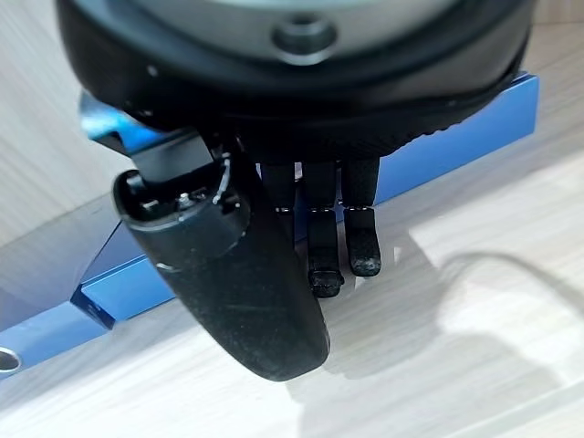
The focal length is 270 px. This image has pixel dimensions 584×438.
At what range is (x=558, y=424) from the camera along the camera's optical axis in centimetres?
7.6

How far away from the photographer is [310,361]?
3.52 inches

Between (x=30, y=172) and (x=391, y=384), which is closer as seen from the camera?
(x=391, y=384)

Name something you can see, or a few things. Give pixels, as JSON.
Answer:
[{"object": "shelf board", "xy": [456, 320]}, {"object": "blue folder", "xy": [456, 129]}]

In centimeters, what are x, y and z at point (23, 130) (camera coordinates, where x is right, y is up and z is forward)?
(-35.4, 12.8, 37.0)

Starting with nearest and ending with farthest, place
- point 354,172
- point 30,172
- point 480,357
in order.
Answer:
point 480,357 < point 354,172 < point 30,172

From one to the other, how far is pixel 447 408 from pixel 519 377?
0.080ft

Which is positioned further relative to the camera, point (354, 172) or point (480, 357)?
point (354, 172)

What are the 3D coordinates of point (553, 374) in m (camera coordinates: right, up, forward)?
(0.081, -0.045, 0.084)

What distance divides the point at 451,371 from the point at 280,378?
0.192 ft

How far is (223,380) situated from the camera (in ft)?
0.44

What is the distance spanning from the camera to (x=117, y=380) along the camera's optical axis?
0.16 metres

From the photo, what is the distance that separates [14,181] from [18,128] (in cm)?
8.3

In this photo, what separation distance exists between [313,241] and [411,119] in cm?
8.5

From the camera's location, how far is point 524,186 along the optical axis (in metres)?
0.14

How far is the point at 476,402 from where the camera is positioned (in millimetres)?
87

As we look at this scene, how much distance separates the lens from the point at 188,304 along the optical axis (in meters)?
0.07

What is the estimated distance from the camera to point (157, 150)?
57 mm
